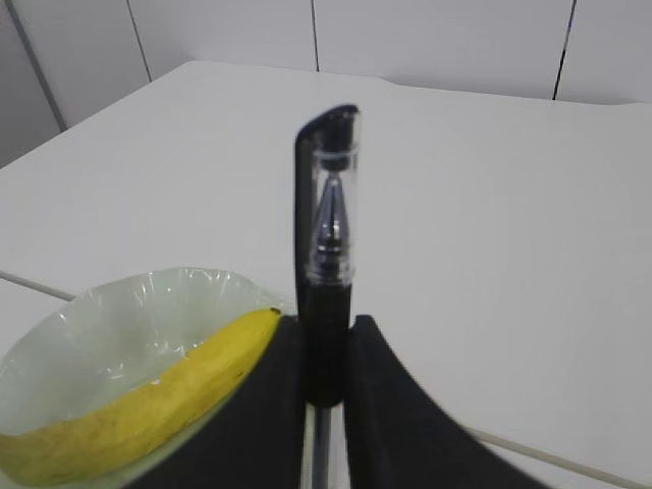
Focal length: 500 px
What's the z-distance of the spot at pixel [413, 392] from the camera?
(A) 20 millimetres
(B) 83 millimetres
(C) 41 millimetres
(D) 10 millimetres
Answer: B
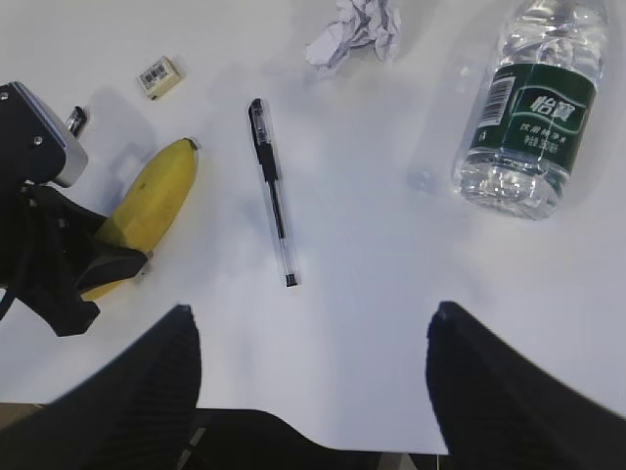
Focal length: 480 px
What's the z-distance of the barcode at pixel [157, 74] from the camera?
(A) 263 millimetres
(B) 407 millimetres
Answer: B
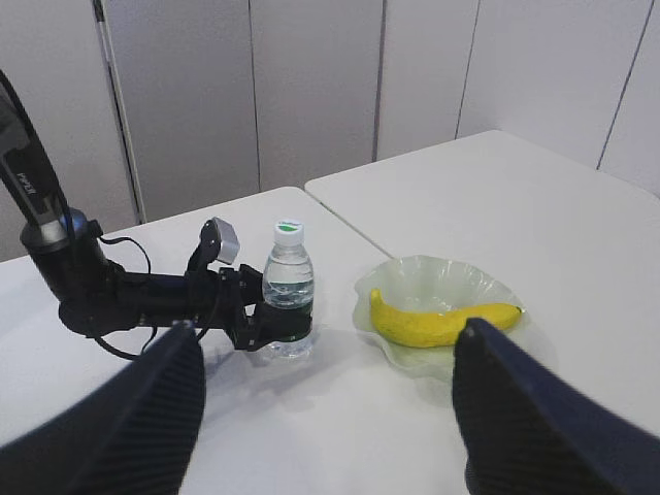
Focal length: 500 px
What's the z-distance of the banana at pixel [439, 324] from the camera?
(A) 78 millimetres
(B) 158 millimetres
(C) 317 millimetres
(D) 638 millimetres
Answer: D
